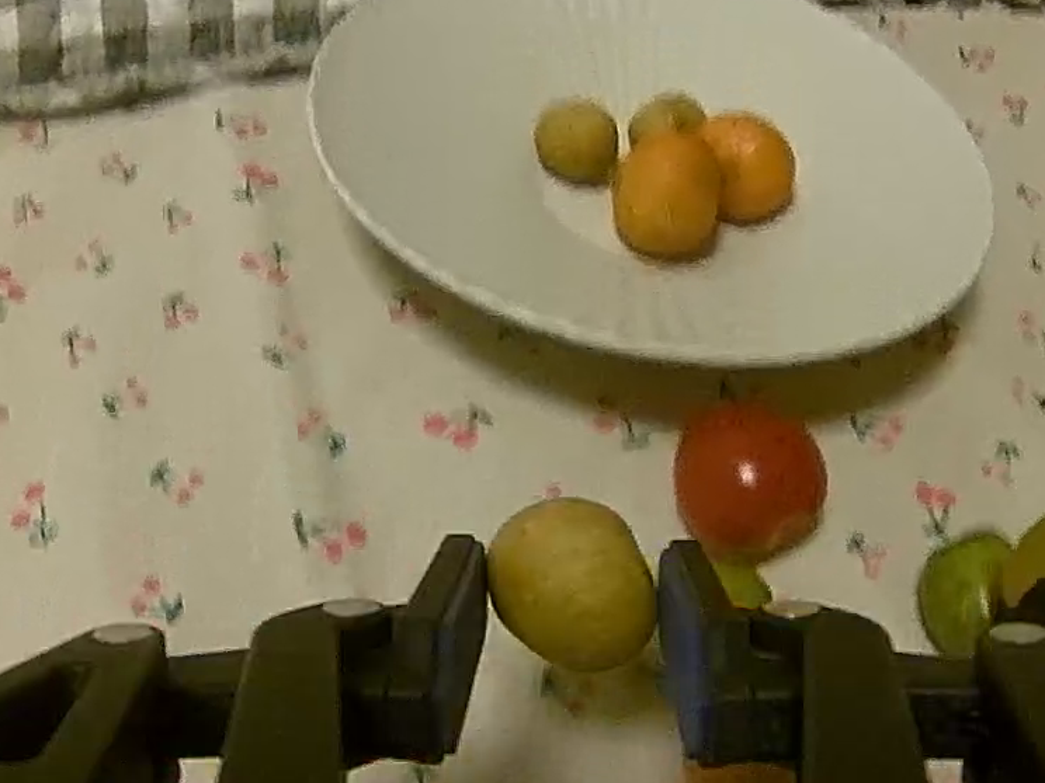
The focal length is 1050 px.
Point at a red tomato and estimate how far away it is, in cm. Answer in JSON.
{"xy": [746, 465], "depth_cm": 23.9}
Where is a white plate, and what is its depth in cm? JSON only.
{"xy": [427, 91], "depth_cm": 32.8}
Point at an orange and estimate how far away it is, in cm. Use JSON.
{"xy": [754, 155], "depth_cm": 31.8}
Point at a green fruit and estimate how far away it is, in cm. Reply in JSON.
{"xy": [957, 591], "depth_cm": 22.7}
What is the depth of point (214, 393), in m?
0.26
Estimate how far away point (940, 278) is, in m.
0.28
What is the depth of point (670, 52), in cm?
37.4
